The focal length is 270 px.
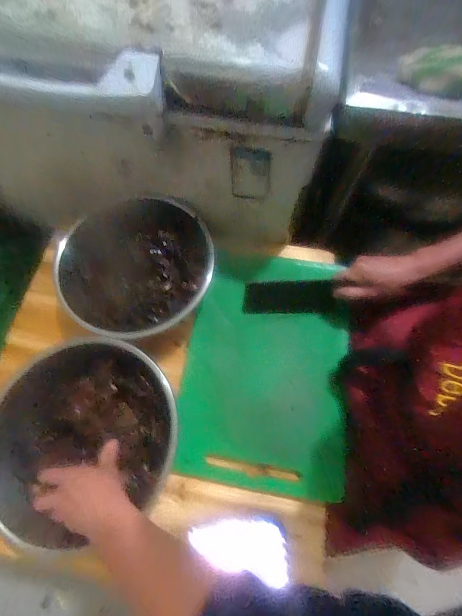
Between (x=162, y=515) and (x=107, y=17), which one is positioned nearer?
(x=107, y=17)

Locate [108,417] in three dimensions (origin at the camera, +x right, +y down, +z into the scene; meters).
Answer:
(-0.225, 0.200, 0.500)

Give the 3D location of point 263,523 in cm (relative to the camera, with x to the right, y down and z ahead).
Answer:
(5.9, 38.6, 48.9)

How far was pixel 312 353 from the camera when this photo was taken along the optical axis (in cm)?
54.2

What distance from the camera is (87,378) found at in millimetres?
502

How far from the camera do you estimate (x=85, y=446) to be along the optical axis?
476 mm

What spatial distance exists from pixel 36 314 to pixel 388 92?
78.7 cm

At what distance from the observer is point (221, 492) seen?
0.501 metres

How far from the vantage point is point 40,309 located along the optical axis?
62.0 cm

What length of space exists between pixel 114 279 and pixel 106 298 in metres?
0.038

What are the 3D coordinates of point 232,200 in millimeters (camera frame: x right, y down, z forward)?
(3, -219, 553)

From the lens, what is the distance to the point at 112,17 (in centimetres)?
39.3

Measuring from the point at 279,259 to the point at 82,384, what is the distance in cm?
48.3

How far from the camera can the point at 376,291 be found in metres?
0.481

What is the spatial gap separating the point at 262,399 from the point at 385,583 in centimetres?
33.1

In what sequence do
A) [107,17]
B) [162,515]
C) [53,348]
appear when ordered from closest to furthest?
[107,17] < [162,515] < [53,348]

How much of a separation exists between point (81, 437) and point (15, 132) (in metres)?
0.576

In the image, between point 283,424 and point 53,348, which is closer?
point 283,424

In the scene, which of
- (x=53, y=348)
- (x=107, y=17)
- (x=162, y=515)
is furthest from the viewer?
(x=53, y=348)

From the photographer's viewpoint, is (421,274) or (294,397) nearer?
(421,274)

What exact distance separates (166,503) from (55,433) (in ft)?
0.754

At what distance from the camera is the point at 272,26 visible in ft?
1.143

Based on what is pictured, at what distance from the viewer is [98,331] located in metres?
0.479
